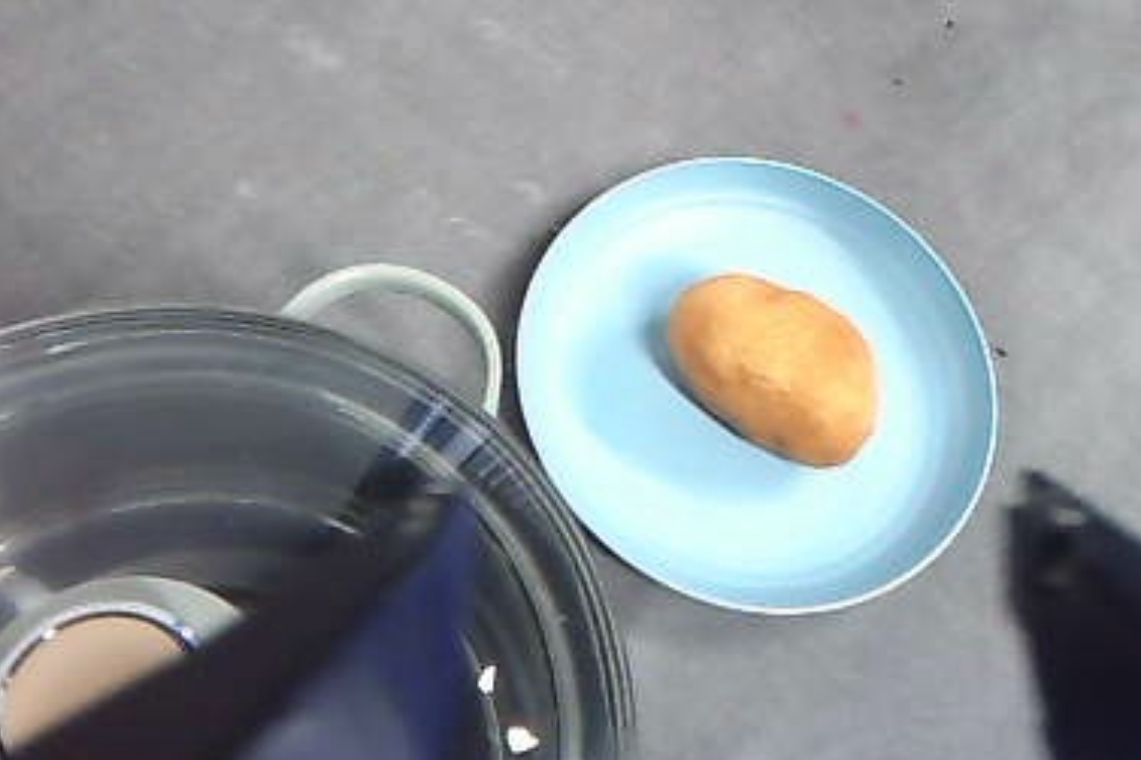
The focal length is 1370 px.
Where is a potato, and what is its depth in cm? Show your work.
Pixel: (773, 367)
Edges: (676, 304), (876, 424)
Size in the image = √((876 - 676)² + (424 - 304)²) = 233 px
Real size ≈ 9.1 cm
Depth = focal length · real size / size in the image = 1370 · 9.1 / 233 = 53.5 cm
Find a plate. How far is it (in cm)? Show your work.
Pixel: (631, 455)
Edges: (561, 230), (946, 538)
Size in the image = √((946 - 561)² + (538 - 230)²) = 493 px
Real size ≈ 20.0 cm
Depth = focal length · real size / size in the image = 1370 · 20.0 / 493 = 55.6 cm
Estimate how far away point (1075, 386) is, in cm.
60.8
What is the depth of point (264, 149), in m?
0.57
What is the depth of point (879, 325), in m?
0.60
